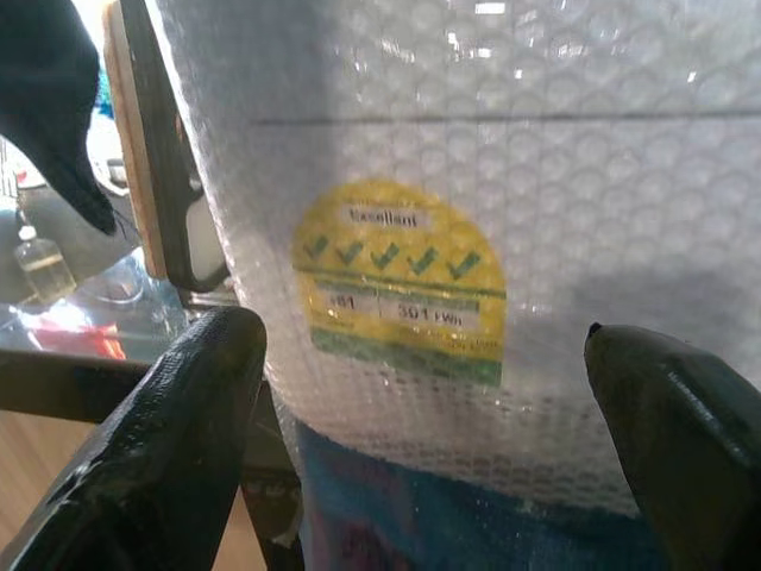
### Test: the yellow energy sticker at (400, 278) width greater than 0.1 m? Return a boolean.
false

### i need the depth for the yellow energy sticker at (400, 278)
approx. 16.5 cm

